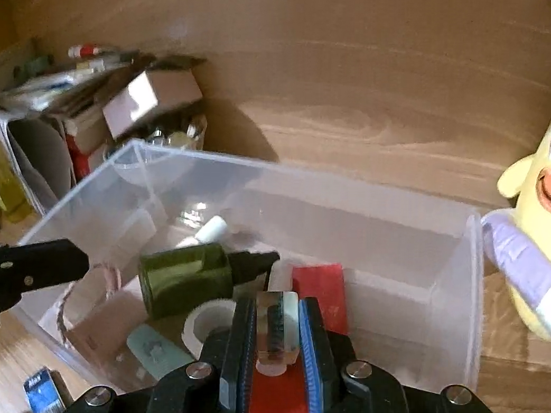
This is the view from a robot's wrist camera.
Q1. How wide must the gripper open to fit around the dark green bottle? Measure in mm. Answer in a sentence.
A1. I'd say 33 millimetres.

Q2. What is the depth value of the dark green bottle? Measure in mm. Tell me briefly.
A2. About 183 millimetres from the camera.

